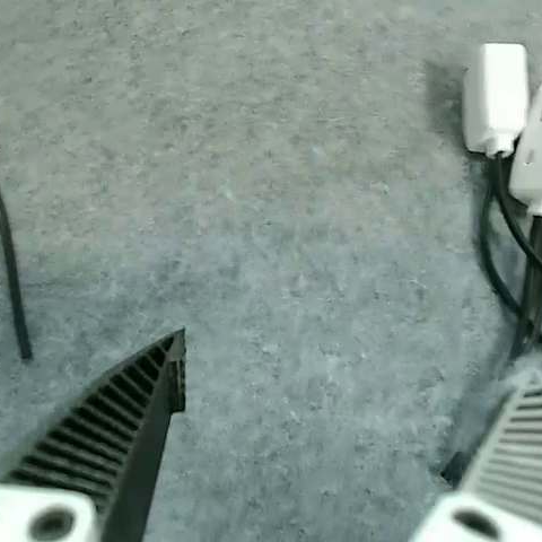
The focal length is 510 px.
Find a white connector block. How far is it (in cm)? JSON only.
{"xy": [496, 95], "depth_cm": 24.3}
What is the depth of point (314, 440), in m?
0.223
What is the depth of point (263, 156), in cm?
27.9
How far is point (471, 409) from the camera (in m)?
0.219
